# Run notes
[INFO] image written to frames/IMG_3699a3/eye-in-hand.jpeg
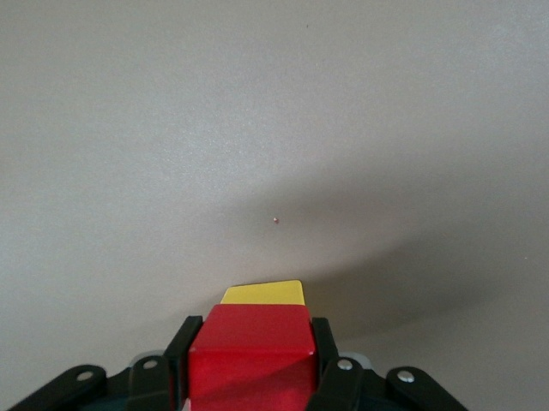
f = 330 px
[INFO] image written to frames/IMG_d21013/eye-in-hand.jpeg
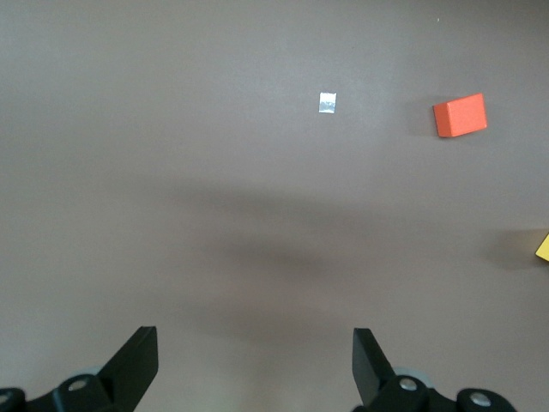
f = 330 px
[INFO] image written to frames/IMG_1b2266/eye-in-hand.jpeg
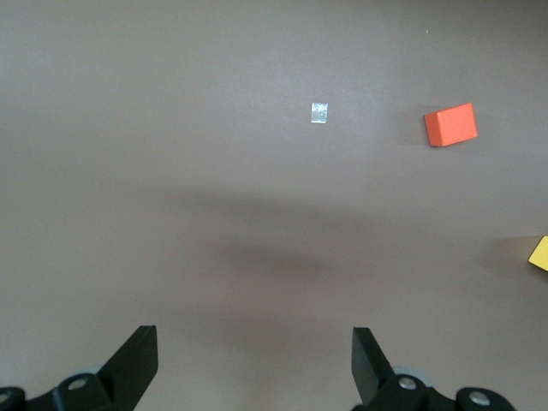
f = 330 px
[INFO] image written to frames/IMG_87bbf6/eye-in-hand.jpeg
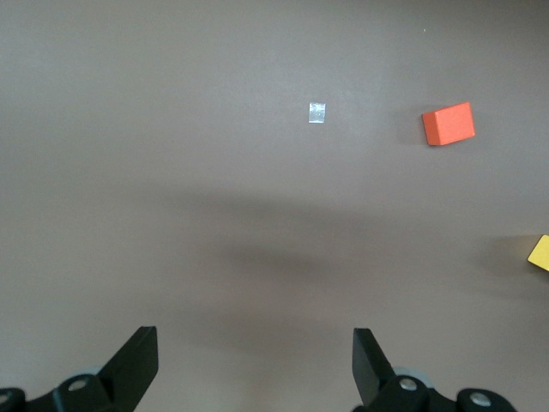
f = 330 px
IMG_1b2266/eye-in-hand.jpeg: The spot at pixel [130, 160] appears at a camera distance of 55 cm.
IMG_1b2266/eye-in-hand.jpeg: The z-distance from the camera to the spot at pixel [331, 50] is 50 cm.
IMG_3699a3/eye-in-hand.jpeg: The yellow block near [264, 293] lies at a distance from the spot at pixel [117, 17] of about 19 cm.
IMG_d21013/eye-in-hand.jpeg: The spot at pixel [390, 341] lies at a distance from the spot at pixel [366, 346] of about 53 cm.
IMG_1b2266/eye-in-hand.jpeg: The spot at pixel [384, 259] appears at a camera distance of 56 cm.
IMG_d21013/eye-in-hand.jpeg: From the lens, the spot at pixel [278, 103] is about 52 cm away.
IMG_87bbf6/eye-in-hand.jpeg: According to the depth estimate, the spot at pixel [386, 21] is 48 cm from the camera.
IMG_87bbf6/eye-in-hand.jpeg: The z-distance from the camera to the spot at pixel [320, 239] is 56 cm.
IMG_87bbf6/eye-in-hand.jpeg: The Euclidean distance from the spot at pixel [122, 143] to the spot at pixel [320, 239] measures 36 cm.
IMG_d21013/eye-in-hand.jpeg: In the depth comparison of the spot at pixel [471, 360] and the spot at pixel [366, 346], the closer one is the spot at pixel [366, 346].
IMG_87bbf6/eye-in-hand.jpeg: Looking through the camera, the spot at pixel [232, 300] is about 59 cm away.
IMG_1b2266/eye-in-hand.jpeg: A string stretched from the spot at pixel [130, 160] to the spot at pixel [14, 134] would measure 20 cm.
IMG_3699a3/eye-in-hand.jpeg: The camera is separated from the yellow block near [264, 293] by 20 cm.
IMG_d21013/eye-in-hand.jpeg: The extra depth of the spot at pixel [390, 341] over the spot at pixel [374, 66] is 10 cm.
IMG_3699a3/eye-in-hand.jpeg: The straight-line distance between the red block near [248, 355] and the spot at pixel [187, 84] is 16 cm.
